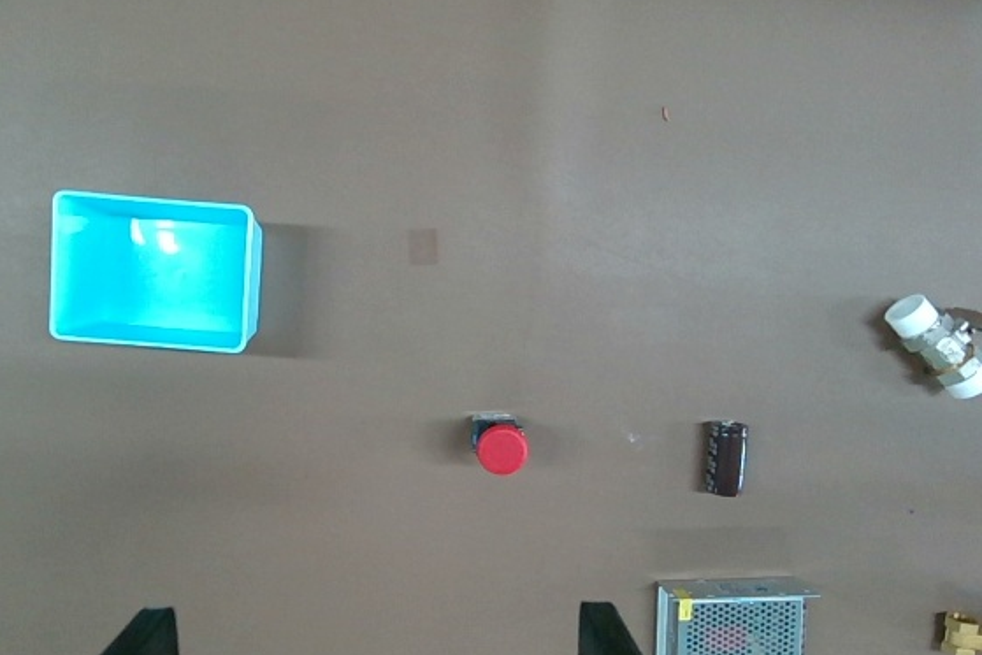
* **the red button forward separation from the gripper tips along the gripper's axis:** 0.352 m
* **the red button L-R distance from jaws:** right by 0.069 m
